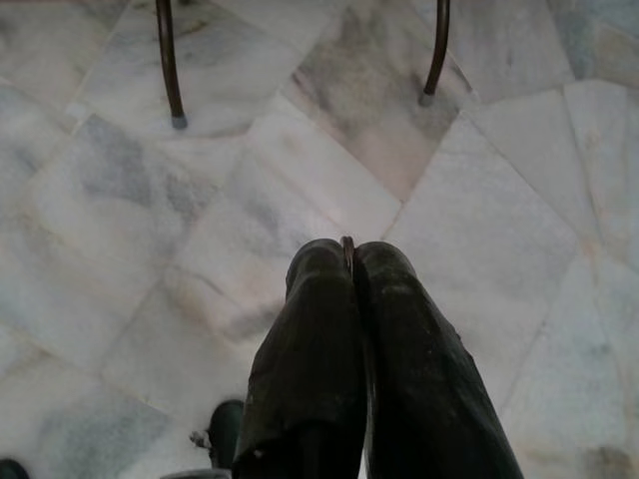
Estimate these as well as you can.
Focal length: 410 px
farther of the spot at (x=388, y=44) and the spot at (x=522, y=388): the spot at (x=388, y=44)
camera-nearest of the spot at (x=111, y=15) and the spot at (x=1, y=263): the spot at (x=1, y=263)
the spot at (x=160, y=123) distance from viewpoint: 72 cm
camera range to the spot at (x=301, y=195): 72 cm
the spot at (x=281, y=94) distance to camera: 77 cm
